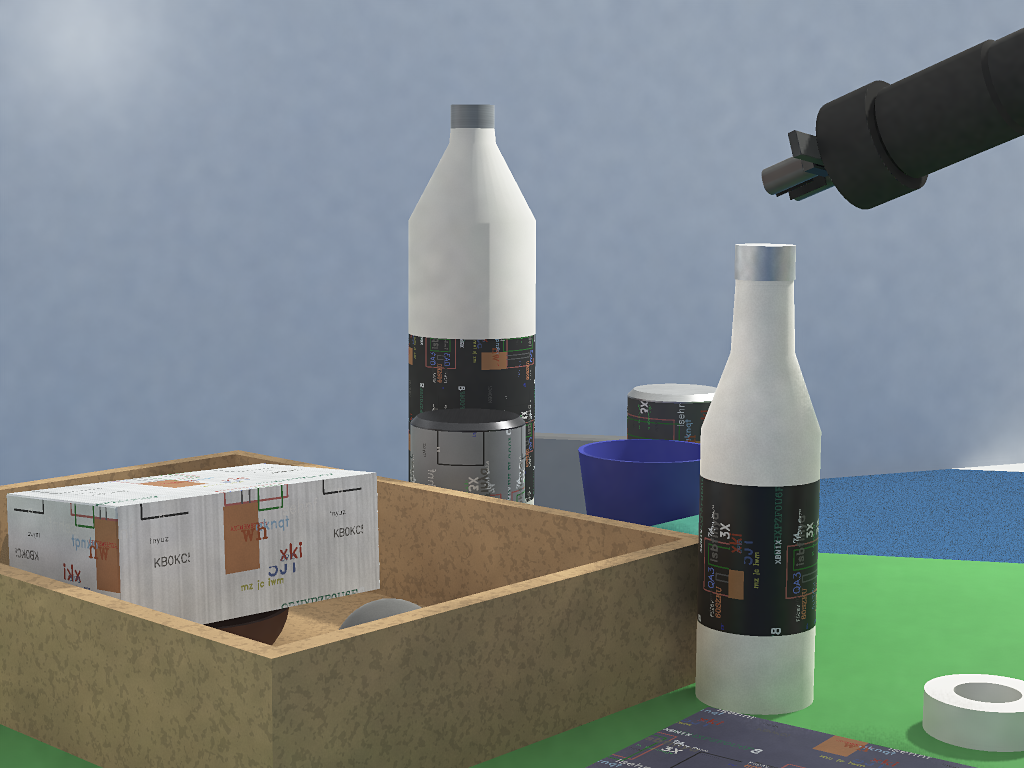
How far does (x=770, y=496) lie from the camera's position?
0.809 metres

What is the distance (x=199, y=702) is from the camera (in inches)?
27.20

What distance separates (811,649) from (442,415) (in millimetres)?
327

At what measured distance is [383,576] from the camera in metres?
1.037

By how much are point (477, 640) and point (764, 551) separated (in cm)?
15.8

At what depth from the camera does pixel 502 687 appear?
0.760 metres

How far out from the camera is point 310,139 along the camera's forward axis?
4.349m

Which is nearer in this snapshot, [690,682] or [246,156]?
[690,682]

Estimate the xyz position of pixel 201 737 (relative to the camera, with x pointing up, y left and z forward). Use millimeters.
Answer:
(-147, 129, 692)

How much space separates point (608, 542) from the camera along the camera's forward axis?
0.910 meters

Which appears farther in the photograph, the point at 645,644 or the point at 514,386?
the point at 514,386

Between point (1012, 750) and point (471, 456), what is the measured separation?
1.279ft

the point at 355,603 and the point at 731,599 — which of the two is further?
the point at 355,603

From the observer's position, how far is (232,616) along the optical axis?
82.5 centimetres

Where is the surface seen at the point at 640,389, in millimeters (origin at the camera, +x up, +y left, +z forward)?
(-4, -86, 1112)

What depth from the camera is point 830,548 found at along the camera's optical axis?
415.2cm

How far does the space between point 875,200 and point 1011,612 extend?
0.266m
